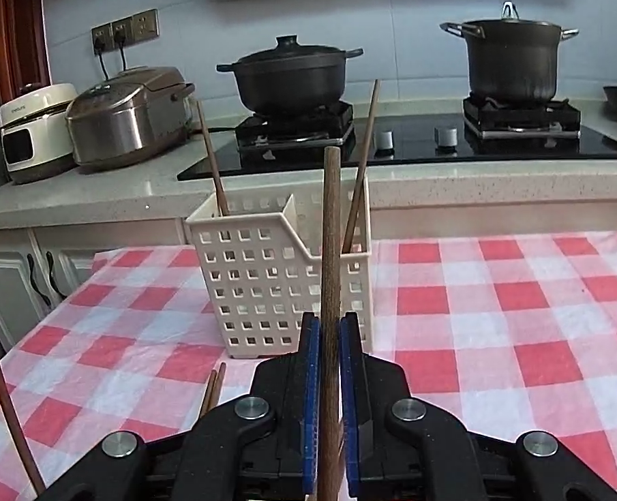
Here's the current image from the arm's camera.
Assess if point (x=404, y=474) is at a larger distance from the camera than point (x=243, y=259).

nope

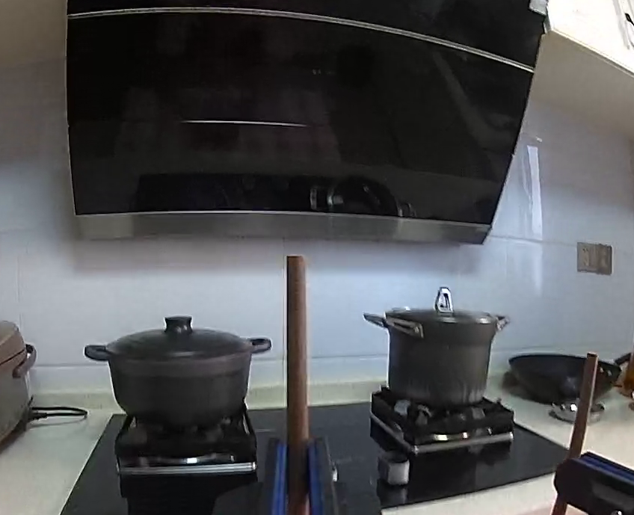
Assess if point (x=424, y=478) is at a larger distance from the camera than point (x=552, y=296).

nope

